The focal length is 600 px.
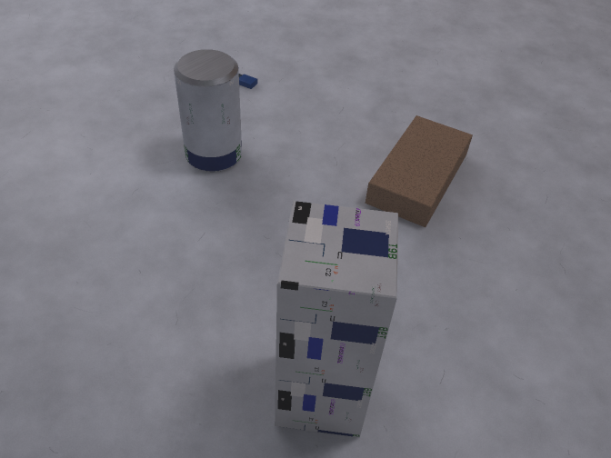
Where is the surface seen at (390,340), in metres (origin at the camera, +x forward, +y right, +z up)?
(0.540, 0.077, -0.101)

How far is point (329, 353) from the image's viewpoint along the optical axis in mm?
390

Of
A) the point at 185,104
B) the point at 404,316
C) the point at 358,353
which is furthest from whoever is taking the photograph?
the point at 185,104

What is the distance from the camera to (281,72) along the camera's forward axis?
0.83m

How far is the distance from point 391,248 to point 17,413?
1.098 ft

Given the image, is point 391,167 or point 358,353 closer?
point 358,353

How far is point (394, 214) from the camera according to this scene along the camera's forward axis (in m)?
0.38

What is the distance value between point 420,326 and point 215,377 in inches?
7.57

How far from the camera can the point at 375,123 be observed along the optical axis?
758 millimetres

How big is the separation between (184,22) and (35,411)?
629 millimetres

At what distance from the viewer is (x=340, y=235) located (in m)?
0.37

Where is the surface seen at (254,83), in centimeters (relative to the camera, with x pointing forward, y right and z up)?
(79.5, -6.8, 19.5)

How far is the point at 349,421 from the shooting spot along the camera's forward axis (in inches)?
18.01

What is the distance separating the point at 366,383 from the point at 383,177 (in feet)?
0.93

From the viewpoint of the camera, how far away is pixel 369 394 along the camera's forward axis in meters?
0.42

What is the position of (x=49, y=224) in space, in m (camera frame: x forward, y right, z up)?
(0.616, -0.265, 0.004)

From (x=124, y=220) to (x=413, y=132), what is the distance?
1.117 ft

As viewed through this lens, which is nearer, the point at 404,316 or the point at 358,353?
the point at 358,353

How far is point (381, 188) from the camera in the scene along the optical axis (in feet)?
2.07

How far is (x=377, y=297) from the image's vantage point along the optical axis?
33.9 cm

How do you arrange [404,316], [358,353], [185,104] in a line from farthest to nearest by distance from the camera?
[185,104] > [404,316] > [358,353]

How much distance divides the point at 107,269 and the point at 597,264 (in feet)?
1.62
